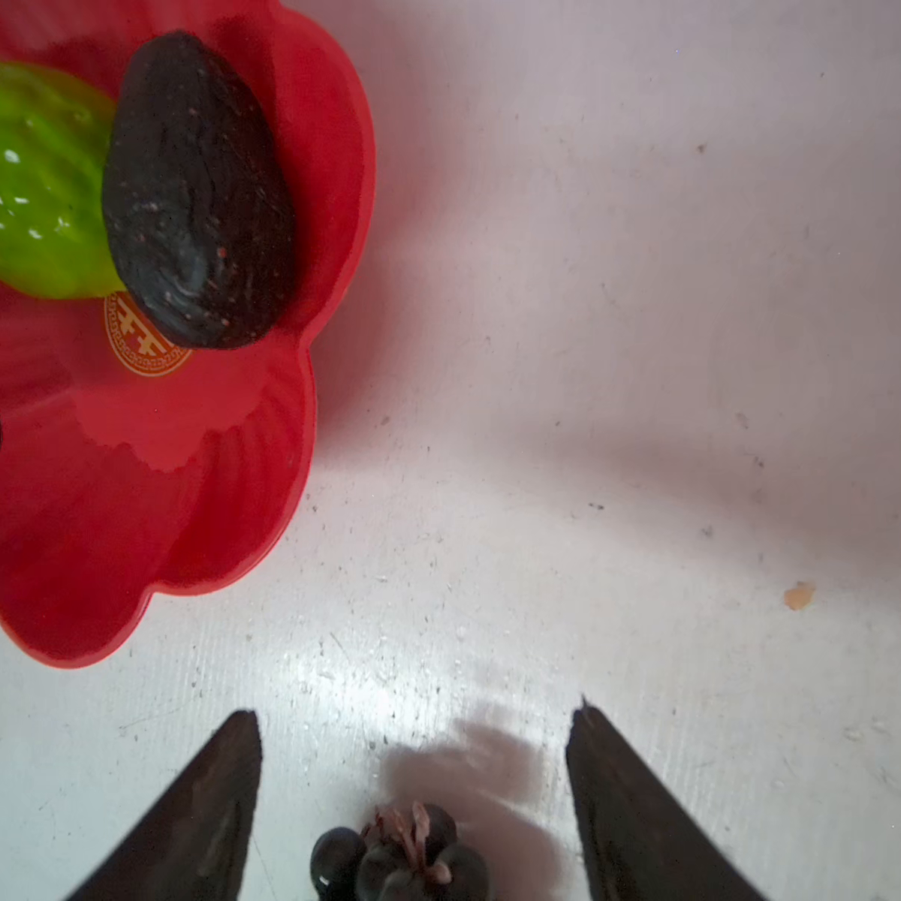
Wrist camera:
Tell me if the blackish avocado is up or down from the fruit bowl located at column 140, row 489 in this photo.
Answer:
Up.
What horizontal direction, left or right, takes the blackish avocado to the bumpy green ball in this picture?
Answer:
Left.
Approaching the bumpy green ball: gripper down or up in the image?
Answer:
Up.
To get to the blackish avocado, which way along the depth axis does the fruit bowl located at column 140, row 489 move, closer to the camera or farther from it?
Answer:
Closer.
Is 10 centimeters forward too far, in the sense that the gripper's fingertips would go past the bumpy green ball? True or false?
Answer:
False.
If the fruit bowl located at column 140, row 489 is moved to line up with the still gripper, must that move be to the right? True or false?
Answer:
True.
